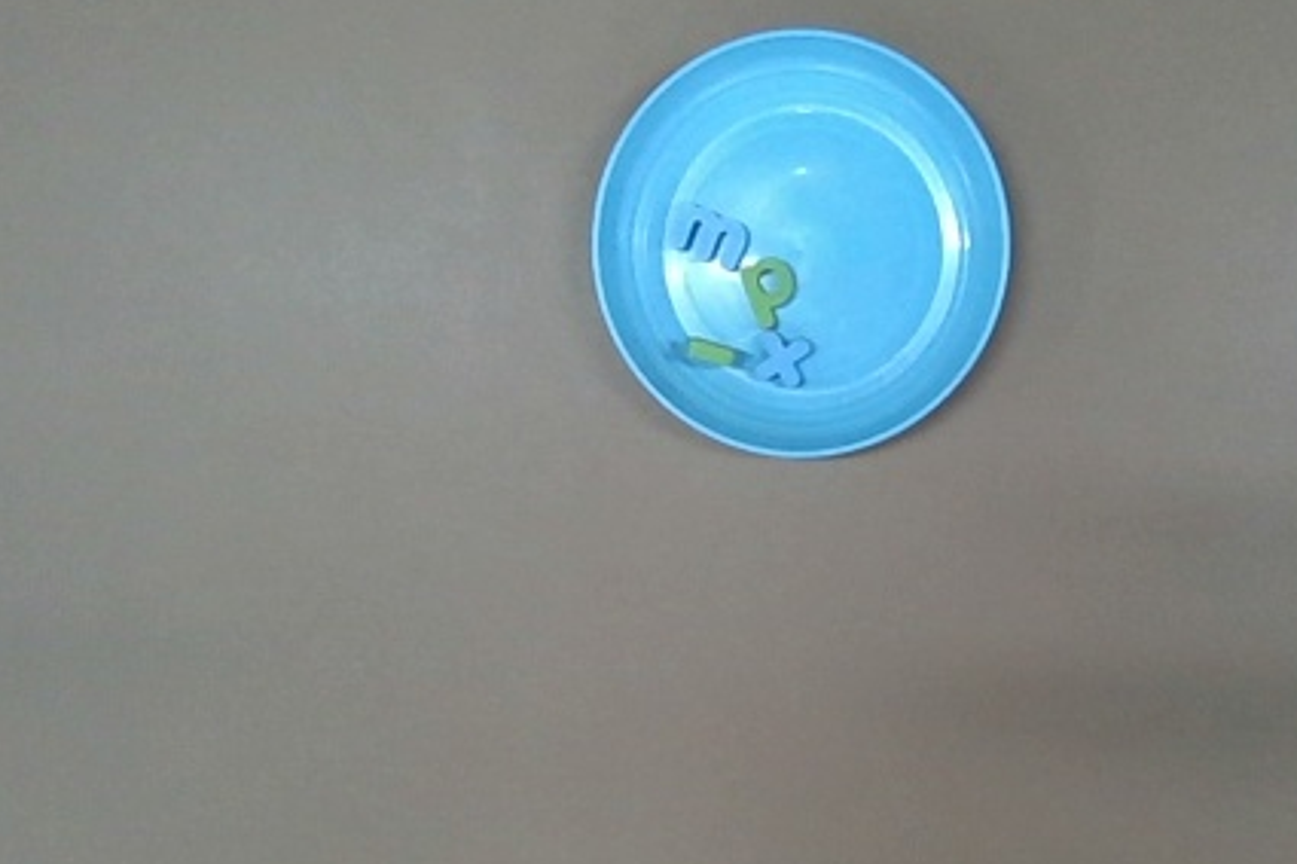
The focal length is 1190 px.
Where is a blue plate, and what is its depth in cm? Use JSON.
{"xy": [801, 209], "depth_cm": 57.8}
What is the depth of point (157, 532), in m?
0.62
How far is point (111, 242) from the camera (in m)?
0.59
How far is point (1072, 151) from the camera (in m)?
0.57
